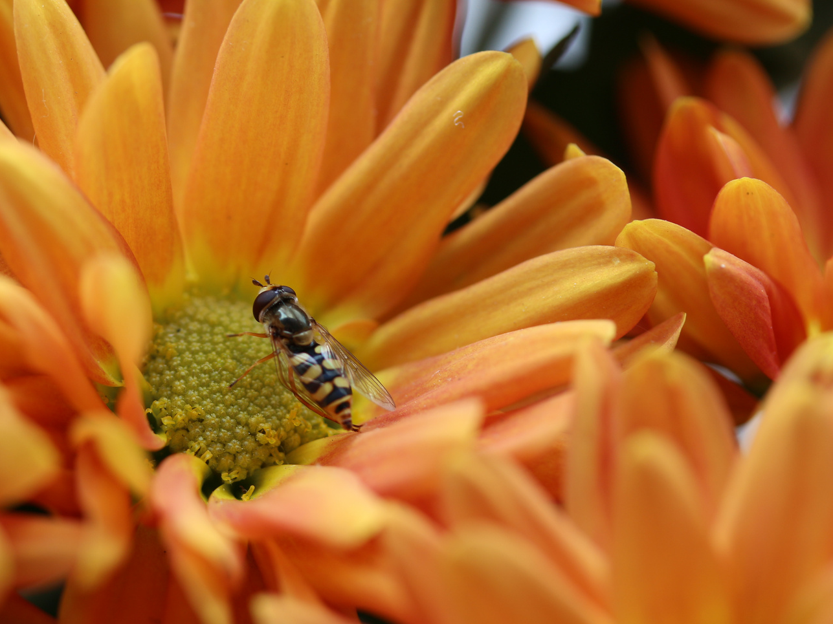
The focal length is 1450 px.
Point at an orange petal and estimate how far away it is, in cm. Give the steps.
Location: (521, 302)
Edge pixels: (359, 349), (653, 269)
Size in pixels = √((653 - 359)² + (349 - 269)²) = 305 px
Actual size ≈ 1.5 cm
Distance = focal length × actual size / size in pixels = 1450 × 1.5 / 305 = 7.1 cm
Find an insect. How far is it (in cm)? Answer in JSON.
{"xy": [312, 358], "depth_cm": 7.6}
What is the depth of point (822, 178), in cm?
9.4
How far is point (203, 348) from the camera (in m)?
0.079
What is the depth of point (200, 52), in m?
0.077
